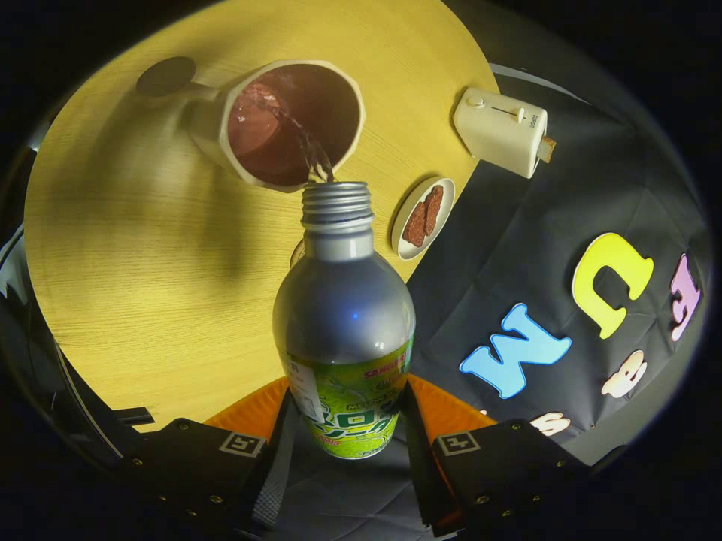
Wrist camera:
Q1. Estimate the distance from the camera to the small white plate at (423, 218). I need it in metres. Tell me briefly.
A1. 0.491 metres.

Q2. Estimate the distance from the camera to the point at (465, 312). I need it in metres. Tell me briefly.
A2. 0.713 metres.

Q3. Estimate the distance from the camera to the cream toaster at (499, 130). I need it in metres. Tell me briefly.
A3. 0.305 metres.

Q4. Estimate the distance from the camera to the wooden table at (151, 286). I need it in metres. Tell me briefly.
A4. 0.190 metres.

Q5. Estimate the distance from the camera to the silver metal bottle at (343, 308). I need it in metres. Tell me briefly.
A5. 0.084 metres.

